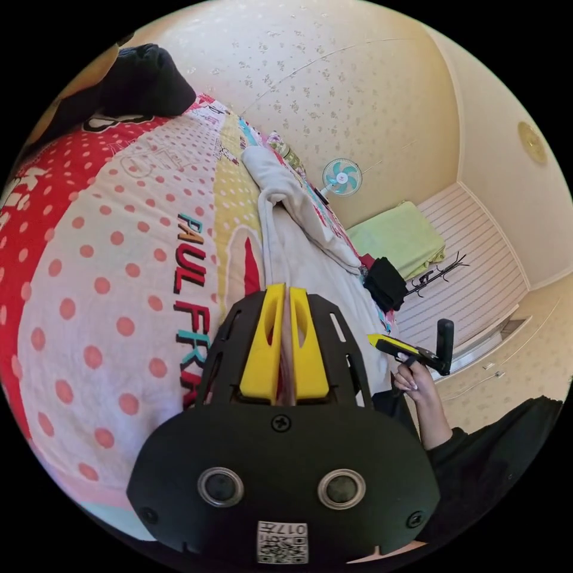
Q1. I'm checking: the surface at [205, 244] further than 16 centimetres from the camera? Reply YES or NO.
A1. NO

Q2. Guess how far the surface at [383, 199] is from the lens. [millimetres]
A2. 2090 millimetres from the camera.

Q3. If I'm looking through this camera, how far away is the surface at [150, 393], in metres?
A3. Roughly 0.05 metres.

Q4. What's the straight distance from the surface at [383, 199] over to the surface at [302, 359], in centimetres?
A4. Straight line: 286 centimetres.

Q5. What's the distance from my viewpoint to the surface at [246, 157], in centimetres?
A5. Its depth is about 29 centimetres.

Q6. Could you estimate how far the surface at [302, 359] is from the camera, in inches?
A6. Roughly 3 inches.

